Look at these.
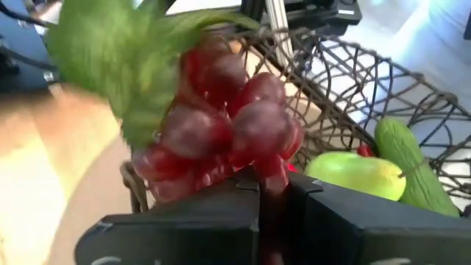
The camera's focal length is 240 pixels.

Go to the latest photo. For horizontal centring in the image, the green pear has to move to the left.
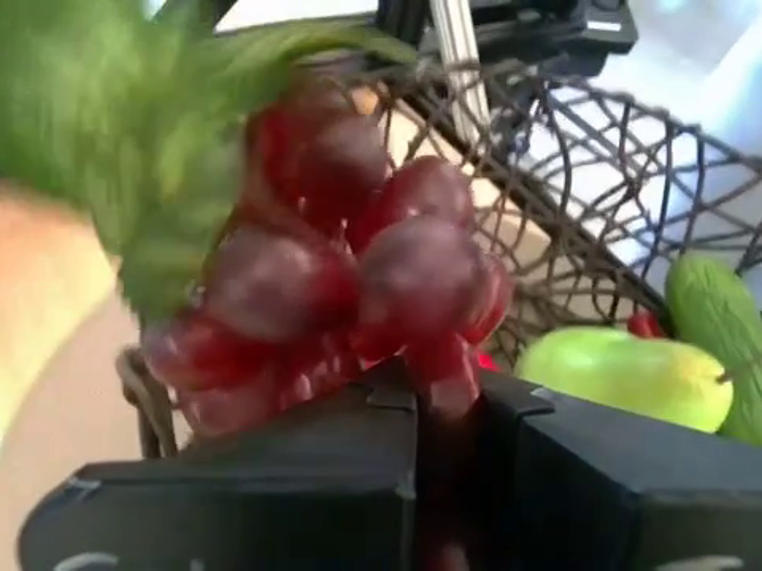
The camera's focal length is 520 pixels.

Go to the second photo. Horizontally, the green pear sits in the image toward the right.
